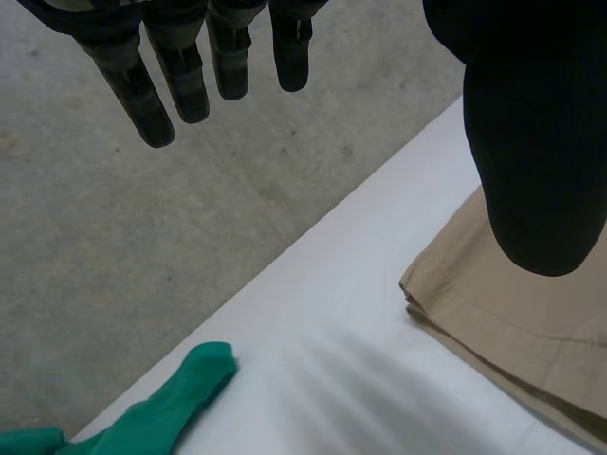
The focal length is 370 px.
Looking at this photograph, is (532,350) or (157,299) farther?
(157,299)

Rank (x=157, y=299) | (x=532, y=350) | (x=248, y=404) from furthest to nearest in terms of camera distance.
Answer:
(x=157, y=299), (x=248, y=404), (x=532, y=350)

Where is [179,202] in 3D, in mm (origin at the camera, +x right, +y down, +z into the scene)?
(-215, -49, 642)

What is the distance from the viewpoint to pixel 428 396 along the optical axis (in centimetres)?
25.2

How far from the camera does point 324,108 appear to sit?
2.424ft

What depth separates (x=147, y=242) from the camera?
625 millimetres

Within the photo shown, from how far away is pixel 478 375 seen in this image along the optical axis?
0.242 m

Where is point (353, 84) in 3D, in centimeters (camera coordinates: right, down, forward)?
(10.0, -29.9, 76.0)

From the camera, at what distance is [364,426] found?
0.263 metres

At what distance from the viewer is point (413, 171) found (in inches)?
25.05

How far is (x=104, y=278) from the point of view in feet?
1.978

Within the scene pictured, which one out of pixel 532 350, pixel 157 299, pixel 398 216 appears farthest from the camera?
pixel 157 299

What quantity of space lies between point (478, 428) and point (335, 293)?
24.4cm

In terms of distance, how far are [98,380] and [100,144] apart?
385mm

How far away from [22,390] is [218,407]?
0.386m

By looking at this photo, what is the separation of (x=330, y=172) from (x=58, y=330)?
1.793 ft

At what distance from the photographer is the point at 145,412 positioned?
398mm

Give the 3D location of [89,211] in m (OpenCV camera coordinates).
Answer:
(-0.342, -0.030, 0.589)

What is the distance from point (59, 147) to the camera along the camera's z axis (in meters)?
0.568

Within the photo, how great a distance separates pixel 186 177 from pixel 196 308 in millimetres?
232

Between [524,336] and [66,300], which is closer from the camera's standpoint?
[524,336]

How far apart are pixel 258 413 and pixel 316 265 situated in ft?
0.811

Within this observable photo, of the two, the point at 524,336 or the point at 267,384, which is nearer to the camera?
the point at 524,336
